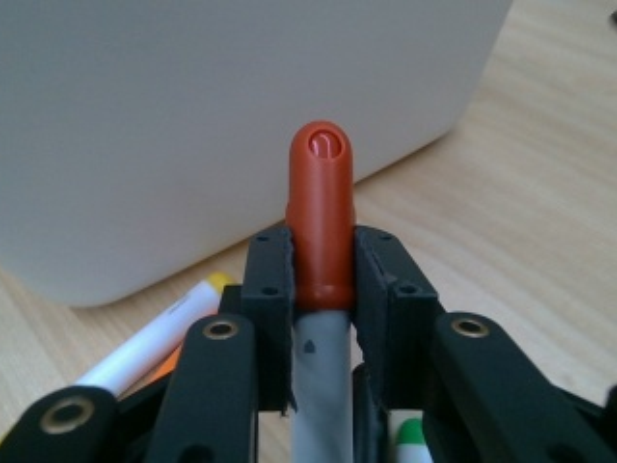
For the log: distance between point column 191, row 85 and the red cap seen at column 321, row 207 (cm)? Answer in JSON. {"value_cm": 5.1}
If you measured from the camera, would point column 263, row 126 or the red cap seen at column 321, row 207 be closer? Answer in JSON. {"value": "red cap seen at column 321, row 207"}
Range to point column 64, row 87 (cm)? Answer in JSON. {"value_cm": 9.6}
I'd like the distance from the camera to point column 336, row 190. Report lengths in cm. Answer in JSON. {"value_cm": 10.7}
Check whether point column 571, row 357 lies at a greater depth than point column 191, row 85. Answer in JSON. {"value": true}
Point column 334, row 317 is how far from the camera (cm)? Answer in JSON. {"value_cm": 9.7}
